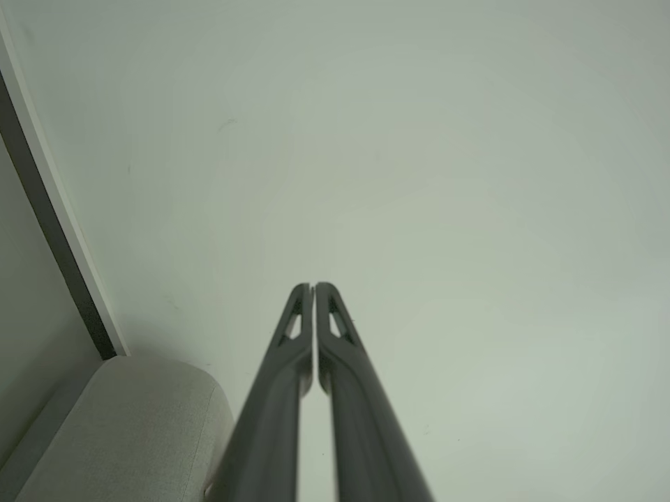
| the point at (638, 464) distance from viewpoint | 111.4 cm |
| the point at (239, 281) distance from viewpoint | 67.2 cm |
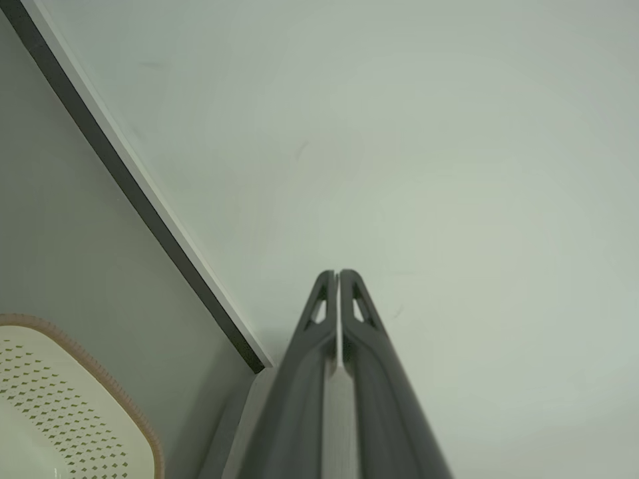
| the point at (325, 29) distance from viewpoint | 48.9 cm |
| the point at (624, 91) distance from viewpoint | 47.3 cm |
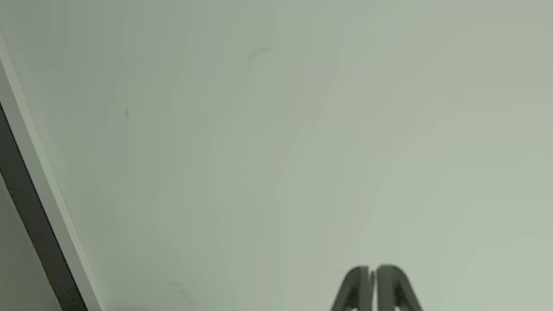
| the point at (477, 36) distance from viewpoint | 51.6 cm |
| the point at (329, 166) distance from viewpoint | 60.8 cm |
